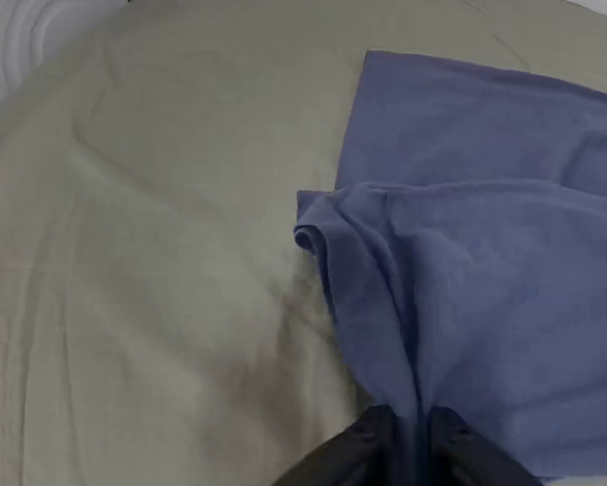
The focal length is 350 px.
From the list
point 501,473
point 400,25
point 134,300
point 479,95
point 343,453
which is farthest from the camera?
point 400,25

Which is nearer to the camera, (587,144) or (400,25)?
(587,144)

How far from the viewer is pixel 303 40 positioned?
34.3cm

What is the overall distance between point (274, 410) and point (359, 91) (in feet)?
0.75

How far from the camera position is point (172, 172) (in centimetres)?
22.7

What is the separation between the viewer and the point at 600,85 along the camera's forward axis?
10.21 inches

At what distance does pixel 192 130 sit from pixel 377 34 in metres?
0.23

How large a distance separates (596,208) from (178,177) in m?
0.26

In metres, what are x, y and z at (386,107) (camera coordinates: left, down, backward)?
(-0.057, -0.101, -0.244)

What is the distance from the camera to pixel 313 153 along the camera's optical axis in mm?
218

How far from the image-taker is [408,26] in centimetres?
35.7

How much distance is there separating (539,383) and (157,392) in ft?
0.55

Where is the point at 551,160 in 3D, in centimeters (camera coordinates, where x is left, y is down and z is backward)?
(-16.0, -5.9, -18.8)

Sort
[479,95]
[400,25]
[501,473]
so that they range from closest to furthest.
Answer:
[501,473] → [479,95] → [400,25]

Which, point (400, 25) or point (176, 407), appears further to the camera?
point (400, 25)

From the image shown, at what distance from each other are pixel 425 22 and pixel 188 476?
482 mm

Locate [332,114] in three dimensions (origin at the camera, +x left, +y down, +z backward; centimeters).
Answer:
(-1.7, -9.2, -24.3)

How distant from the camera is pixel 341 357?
137 mm

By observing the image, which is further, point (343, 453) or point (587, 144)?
point (587, 144)

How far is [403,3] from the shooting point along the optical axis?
0.43 metres

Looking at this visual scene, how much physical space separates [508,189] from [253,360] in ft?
0.52

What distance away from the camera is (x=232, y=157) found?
0.744 ft

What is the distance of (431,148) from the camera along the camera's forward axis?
0.21 m
